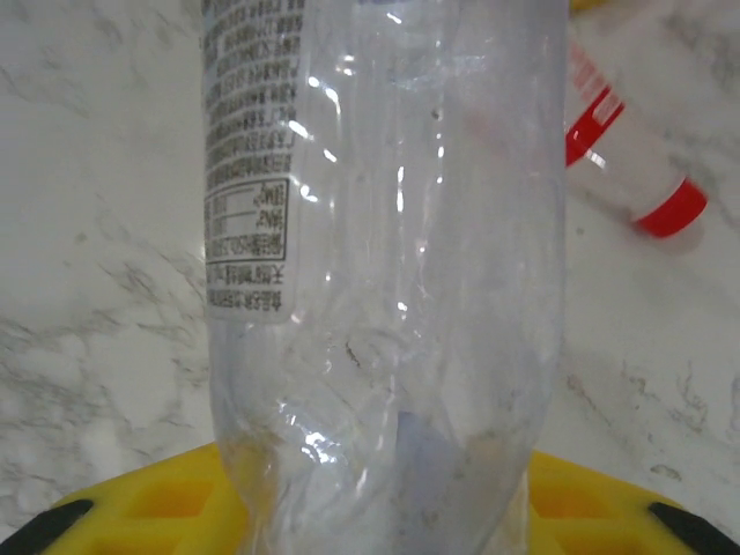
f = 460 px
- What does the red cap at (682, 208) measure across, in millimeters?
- 16 mm.
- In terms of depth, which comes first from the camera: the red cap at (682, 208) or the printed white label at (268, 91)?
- The printed white label.
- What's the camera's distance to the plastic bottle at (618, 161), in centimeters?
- 21.8 cm.
